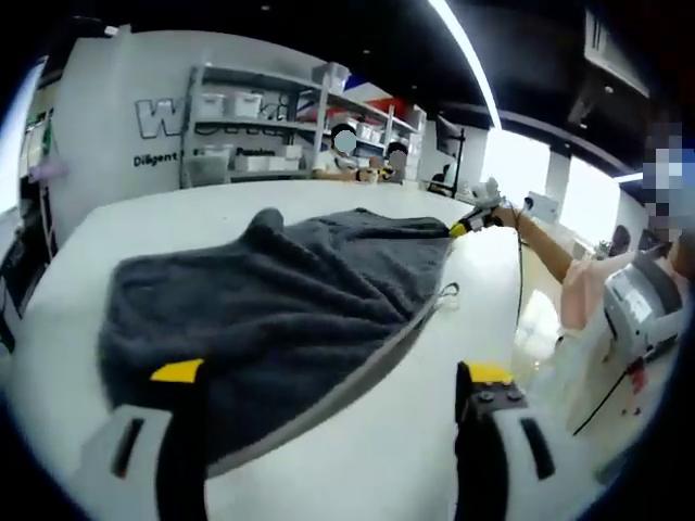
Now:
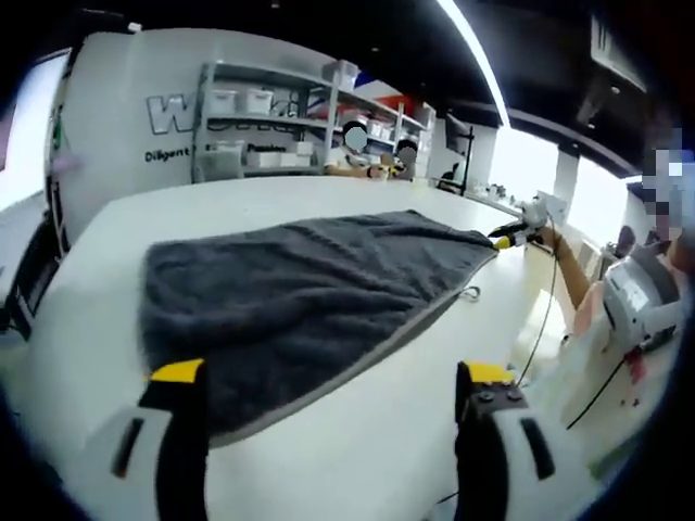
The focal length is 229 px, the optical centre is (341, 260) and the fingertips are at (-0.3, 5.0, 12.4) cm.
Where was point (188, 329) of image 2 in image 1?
[145, 359]
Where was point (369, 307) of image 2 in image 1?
[343, 333]
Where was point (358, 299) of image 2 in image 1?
[332, 324]
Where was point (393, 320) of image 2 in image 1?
[369, 345]
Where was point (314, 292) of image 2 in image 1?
[281, 318]
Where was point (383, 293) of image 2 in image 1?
[359, 314]
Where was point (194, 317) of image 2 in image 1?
[153, 345]
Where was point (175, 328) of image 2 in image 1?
[131, 358]
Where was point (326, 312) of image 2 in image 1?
[294, 341]
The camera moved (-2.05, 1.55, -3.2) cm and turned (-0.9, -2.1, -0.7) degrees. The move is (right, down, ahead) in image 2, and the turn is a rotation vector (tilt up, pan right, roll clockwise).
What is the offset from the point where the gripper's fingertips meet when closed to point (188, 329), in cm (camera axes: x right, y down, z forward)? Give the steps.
In image 1: (145, 359)
Lens distortion: too large to triangulate
Estimated depth ≈ 15.5 cm
Right of the camera ≈ -12.9 cm
Down from the camera ≈ 5.8 cm
Offset = (right, down, depth) - fingertips = (-12.9, 5.8, 15.5) - (-0.3, 5.0, 12.4) = (-12.6, 0.8, 3.1) cm
Between the fingers? no
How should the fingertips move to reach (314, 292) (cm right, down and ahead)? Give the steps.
In image 1: (281, 318)
Lens distortion: too large to triangulate
Estimated depth ≈ 22.7 cm
Right of the camera = (x - centre x) × depth / focal length = (314 - 341) × 22.7 / 229 = -2.7 cm
Down from the camera = (y - centre y) × depth / focal length = (292 - 260) × 22.7 / 229 = 3.2 cm
Offset = (right, down, depth) - fingertips = (-2.7, 3.2, 22.7) - (-0.3, 5.0, 12.4) = (-2.4, -1.8, 10.3) cm
Between the fingers? no
